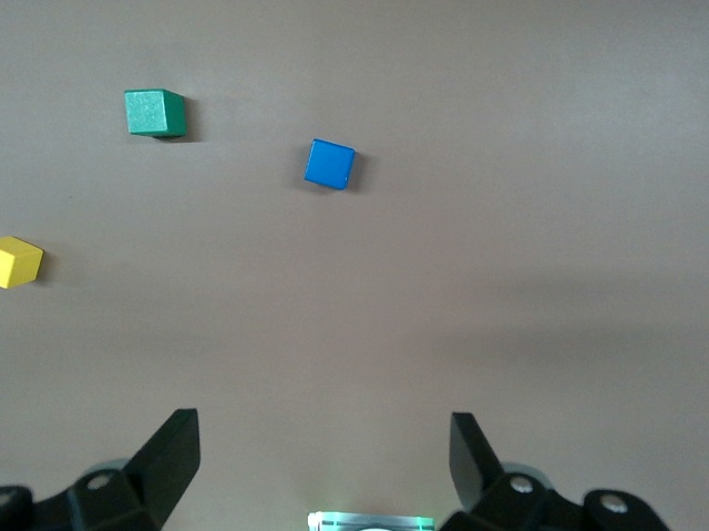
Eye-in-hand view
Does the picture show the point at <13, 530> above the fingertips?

no

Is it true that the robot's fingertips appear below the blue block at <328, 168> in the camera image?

yes

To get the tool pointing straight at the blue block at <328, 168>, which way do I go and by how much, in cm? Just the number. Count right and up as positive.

[-1.9, 13.3]

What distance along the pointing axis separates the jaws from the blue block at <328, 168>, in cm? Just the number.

34.1

